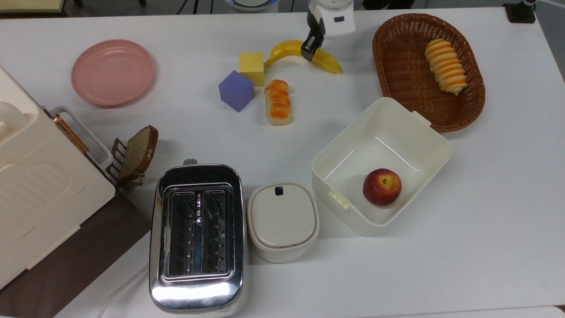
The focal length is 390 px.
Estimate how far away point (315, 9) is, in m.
0.80
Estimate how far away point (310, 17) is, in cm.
85.8
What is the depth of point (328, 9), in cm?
78.6
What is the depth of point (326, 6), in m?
0.78
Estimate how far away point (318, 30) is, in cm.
86.6
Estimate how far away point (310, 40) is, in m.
0.90
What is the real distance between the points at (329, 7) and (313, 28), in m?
0.09
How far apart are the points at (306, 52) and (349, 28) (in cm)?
14.9
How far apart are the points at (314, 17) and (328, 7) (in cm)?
6.2
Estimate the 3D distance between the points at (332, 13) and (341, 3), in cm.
2.6
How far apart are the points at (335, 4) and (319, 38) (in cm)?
14.2
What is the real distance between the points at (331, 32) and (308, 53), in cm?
12.9
